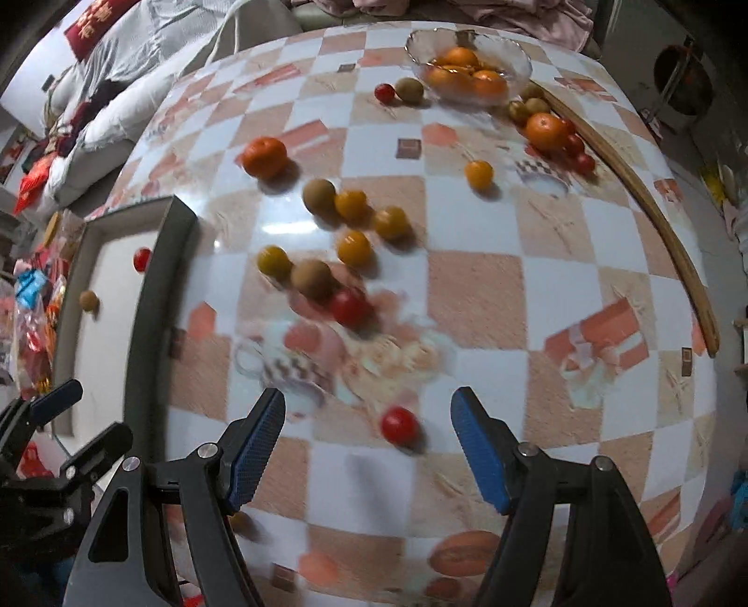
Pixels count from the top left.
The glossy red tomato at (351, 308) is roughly 2.3 cm across.
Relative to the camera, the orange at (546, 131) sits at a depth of 16.0 cm.
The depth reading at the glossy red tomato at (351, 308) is 16.1 cm.
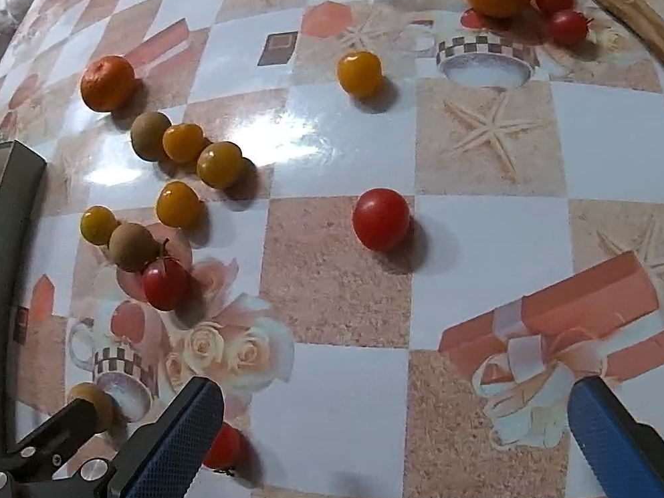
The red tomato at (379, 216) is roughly 2.2 cm across.
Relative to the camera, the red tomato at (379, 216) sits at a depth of 15.1 cm.
